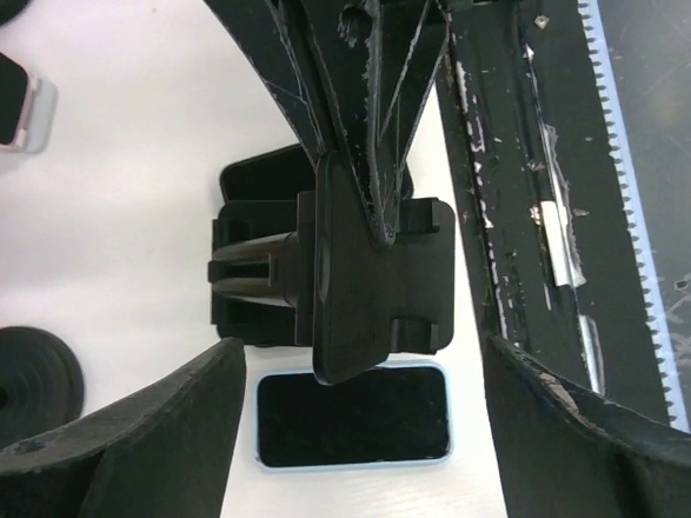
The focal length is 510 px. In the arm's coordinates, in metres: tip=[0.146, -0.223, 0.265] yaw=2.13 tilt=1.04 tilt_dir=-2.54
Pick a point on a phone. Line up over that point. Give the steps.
Phone: pixel (373, 418)
Where the gripper would land: (368, 349)
Error right in the image ~ -0.014 m
Error up in the image ~ -0.047 m
Image right, in the arm's axes = (cos(yaw), sin(yaw)) = (cos(2.13), sin(2.13)) = (-0.531, 0.848)
Image up, in the arm's axes = (-sin(yaw), cos(yaw)) = (-0.848, -0.531)
Move = error right * image right + error up * image up = -0.014 * (-0.531, 0.848) + (-0.047) * (-0.848, -0.531) = (0.047, 0.013) m
New position = tip + move = (0.146, -0.223) + (0.047, 0.013) = (0.193, -0.210) m
Distance to move = sqrt(0.047**2 + 0.013**2) = 0.049 m
Lined up to begin with (within 0.02 m)? 0.049 >= 0.02, so no
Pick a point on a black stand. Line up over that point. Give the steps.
Black stand: pixel (10, 397)
Where the gripper would land: (368, 349)
Error right in the image ~ -0.295 m
Error up in the image ~ -0.029 m
Image right, in the arm's axes = (cos(yaw), sin(yaw)) = (cos(2.13), sin(2.13)) = (-0.531, 0.848)
Image up, in the arm's axes = (-sin(yaw), cos(yaw)) = (-0.848, -0.531)
Move = error right * image right + error up * image up = -0.295 * (-0.531, 0.848) + (-0.029) * (-0.848, -0.531) = (0.181, -0.235) m
New position = tip + move = (0.146, -0.223) + (0.181, -0.235) = (0.327, -0.458) m
Distance to move = sqrt(0.181**2 + (-0.235)**2) = 0.297 m
Lined up to begin with (within 0.02 m)? 0.297 >= 0.02, so no
